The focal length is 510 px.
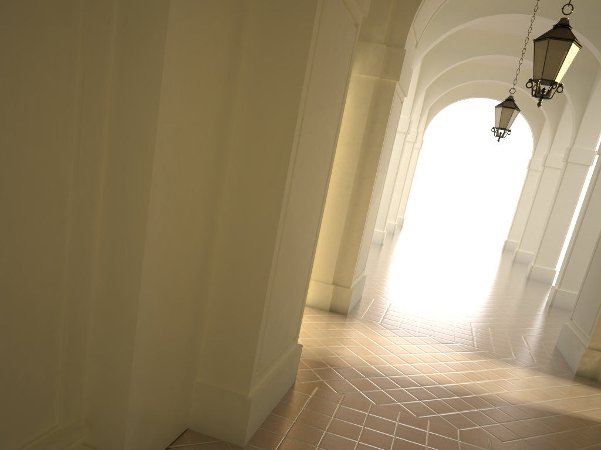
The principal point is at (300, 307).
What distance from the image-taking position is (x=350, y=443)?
4510 millimetres

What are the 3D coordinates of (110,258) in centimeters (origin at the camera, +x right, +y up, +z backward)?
(-111, 28, -299)

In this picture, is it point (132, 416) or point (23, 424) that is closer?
point (23, 424)

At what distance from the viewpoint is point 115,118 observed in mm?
2777

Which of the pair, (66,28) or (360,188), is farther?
(360,188)

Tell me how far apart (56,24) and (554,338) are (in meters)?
9.27

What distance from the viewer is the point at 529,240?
19260 mm

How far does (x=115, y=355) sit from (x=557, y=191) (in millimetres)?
15420

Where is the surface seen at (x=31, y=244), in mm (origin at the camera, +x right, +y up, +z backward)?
(-1331, 312, -2547)

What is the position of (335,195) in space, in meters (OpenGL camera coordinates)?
(0.54, 1.71, -7.93)

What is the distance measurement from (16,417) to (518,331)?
28.3 ft

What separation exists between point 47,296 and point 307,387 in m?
3.18

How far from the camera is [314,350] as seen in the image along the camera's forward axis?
21.4 feet

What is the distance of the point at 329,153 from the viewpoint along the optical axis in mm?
4627

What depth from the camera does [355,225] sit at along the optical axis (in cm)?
805

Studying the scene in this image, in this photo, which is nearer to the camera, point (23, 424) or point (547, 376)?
point (23, 424)

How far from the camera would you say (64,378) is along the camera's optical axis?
3.01 meters

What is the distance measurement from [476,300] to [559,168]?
10.1m

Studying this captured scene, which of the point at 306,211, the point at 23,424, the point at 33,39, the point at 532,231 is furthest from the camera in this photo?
the point at 532,231

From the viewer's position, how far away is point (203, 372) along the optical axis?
415cm

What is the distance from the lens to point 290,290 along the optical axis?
4517 mm

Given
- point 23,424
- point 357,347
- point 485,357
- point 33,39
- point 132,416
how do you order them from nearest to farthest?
point 33,39 < point 23,424 < point 132,416 < point 357,347 < point 485,357

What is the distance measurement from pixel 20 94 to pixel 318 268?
621cm
